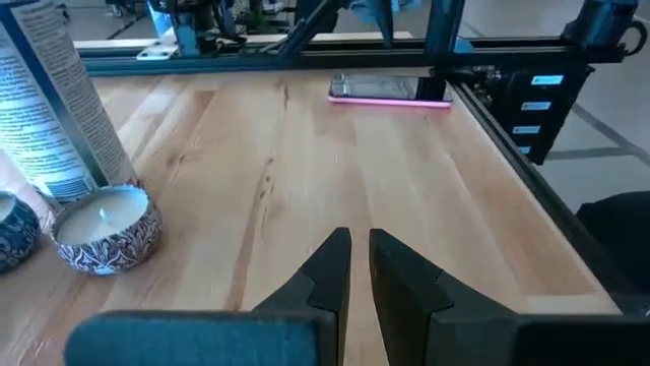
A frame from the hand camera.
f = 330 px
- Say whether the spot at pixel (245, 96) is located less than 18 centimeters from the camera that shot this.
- no
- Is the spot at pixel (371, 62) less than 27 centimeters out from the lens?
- no
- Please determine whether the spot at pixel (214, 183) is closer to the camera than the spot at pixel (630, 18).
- yes
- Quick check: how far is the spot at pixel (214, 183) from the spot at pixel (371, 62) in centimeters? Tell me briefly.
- Approximately 32.0 centimeters.
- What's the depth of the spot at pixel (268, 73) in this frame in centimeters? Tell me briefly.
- 49.6 centimeters from the camera.
